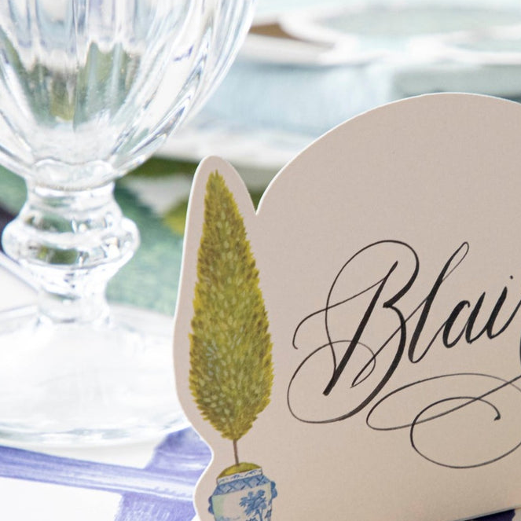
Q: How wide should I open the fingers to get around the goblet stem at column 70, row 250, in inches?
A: 1.0
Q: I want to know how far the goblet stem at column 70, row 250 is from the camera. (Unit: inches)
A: 14.8
